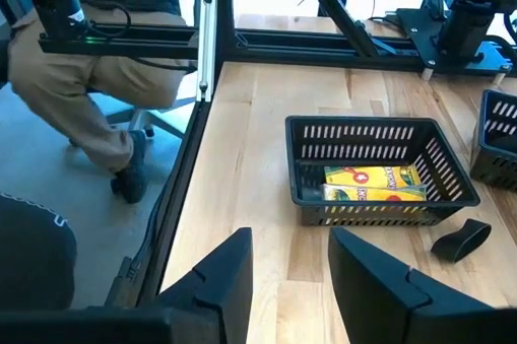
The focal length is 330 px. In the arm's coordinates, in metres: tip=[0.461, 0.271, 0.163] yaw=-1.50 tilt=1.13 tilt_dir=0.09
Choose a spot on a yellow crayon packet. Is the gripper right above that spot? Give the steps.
Yellow crayon packet: at (336, 192)
Where the gripper would land: below the image
Error right in the image ~ 0.048 m
Error up in the image ~ 0.141 m
Image right, in the arm's axes = (cos(yaw), sin(yaw)) = (cos(-1.50), sin(-1.50)) = (0.071, -0.997)
Image up, in the arm's axes = (-sin(yaw), cos(yaw)) = (0.997, 0.071)
Move = error right * image right + error up * image up = 0.048 * (0.071, -0.997) + 0.141 * (0.997, 0.071) = (0.144, -0.038) m
Target = tip + move = (0.461, 0.271) + (0.144, -0.038) = (0.605, 0.233) m
Length of the move = sqrt(0.144**2 + (-0.038)**2) = 0.149 m
Lined up (within 0.02 m)? 0.149 >= 0.02, so no
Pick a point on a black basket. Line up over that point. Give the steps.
Black basket: at (330, 141)
Where the gripper would land: below the image
Error right in the image ~ 0.051 m
Error up in the image ~ 0.210 m
Image right, in the arm's axes = (cos(yaw), sin(yaw)) = (cos(-1.50), sin(-1.50)) = (0.071, -0.997)
Image up, in the arm's axes = (-sin(yaw), cos(yaw)) = (0.997, 0.071)
Move = error right * image right + error up * image up = 0.051 * (0.071, -0.997) + 0.210 * (0.997, 0.071) = (0.213, -0.036) m
Target = tip + move = (0.461, 0.271) + (0.213, -0.036) = (0.674, 0.235) m
Length of the move = sqrt(0.213**2 + (-0.036)**2) = 0.216 m
Lined up already (within 0.02 m)? 0.216 >= 0.02, so no
